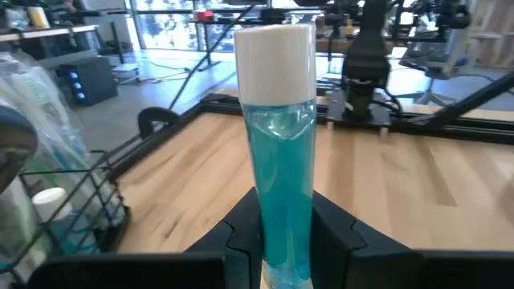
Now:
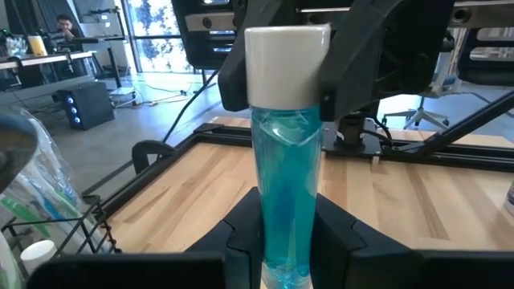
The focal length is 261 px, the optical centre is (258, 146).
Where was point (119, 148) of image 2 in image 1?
[124, 124]
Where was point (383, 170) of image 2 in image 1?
[392, 141]
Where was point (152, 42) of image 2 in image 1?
[156, 18]
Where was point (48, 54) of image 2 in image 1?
[50, 27]
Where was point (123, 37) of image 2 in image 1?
[126, 11]
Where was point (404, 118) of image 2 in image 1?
[411, 100]
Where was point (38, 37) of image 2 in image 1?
[40, 8]
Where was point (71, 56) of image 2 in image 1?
[74, 30]
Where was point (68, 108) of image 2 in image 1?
[71, 84]
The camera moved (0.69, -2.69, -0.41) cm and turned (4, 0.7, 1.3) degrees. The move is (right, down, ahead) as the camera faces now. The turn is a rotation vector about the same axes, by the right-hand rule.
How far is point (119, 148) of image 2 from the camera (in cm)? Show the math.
Match in image 1: (124, 124)
Lens distortion: small
Without the rotation = (124, 124) rotated by (-4, -0.7, -1.3) degrees = (120, 145)
Disparity in y = 145 - 148 = -3 px, too small to triangulate
Estimated depth ~ 249.9 cm
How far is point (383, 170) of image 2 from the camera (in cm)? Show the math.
Match in image 1: (392, 141)
Lens distortion: small
Without the rotation = (392, 141) rotated by (-4, -0.7, -1.3) degrees = (388, 156)
Disparity in y = 156 - 170 = -14 px
Pixels from centre = 156 - 146 = 10 px
Depth = (focal length * move down - pixels from centre * move ahead) / disparity = (261 * (-2.69) - 10 * (-0.41)) / (-14) = (-702.09 - (-4.1)) / (-14) = -697.99 / (-14) = 49.9 cm
